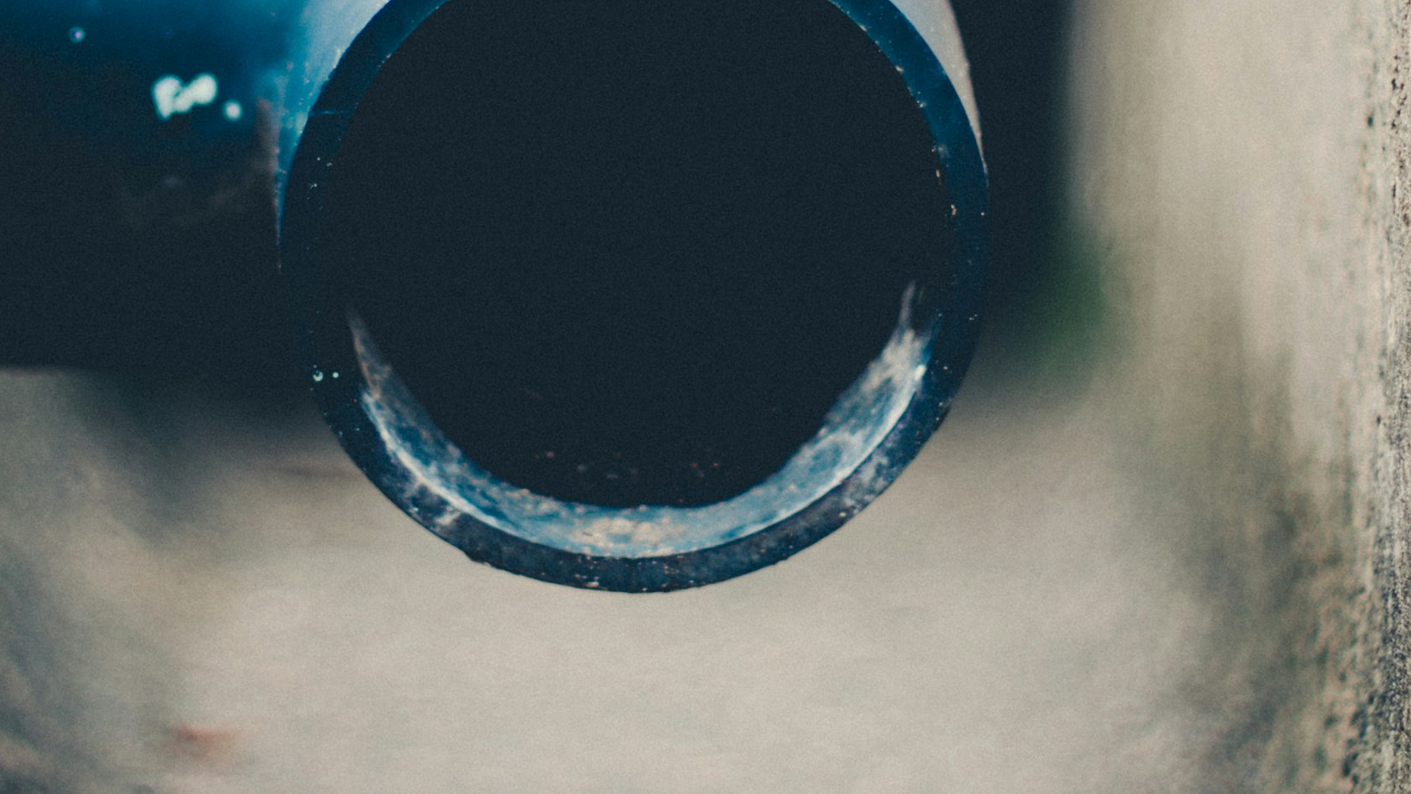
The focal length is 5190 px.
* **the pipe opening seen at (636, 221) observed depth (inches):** 19
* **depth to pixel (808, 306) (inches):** 19
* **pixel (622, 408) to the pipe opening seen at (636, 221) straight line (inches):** 1
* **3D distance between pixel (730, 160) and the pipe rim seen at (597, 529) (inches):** 3
